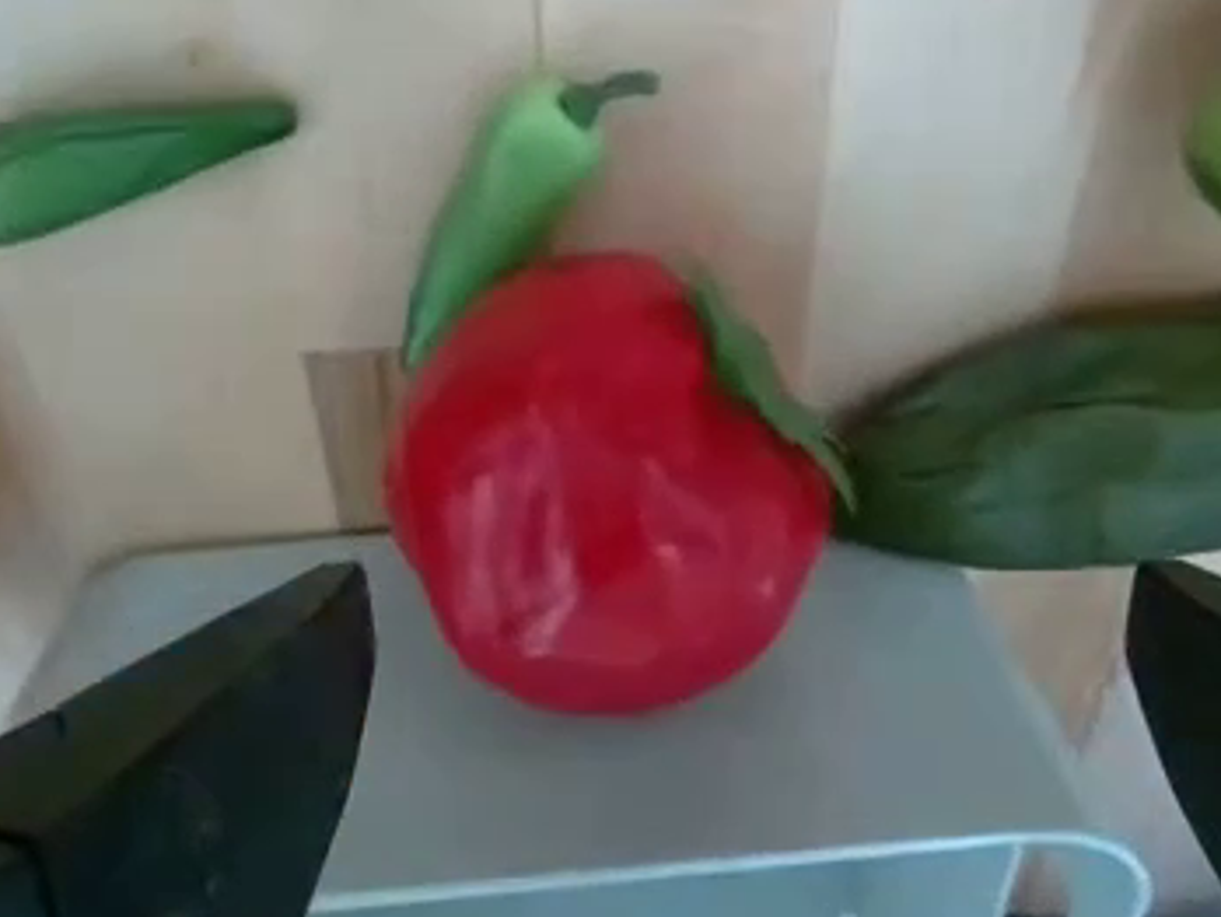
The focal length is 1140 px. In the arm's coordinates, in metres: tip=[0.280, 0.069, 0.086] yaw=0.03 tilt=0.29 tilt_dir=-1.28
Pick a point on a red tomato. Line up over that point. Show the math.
Red tomato: at (607, 505)
Where the gripper would land: (699, 328)
Offset right in the picture ~ -0.014 m
Offset up in the picture ~ -0.015 m
Picture right, in the arm's axes = (cos(yaw), sin(yaw)) = (cos(0.03), sin(0.03)) = (1.000, 0.030)
Picture up, in the arm's axes = (-sin(yaw), cos(yaw)) = (-0.030, 1.000)
Move = offset right * picture right + offset up * picture up = -0.014 * (1.000, 0.030) + (-0.015) * (-0.030, 1.000) = (-0.014, -0.015) m
New position = tip + move = (0.280, 0.069) + (-0.014, -0.015) = (0.266, 0.054) m
Length of the move = sqrt((-0.014)**2 + (-0.015)**2) = 0.021 m
Lined up to begin with (within 0.02 m)? 0.021 >= 0.02, so no
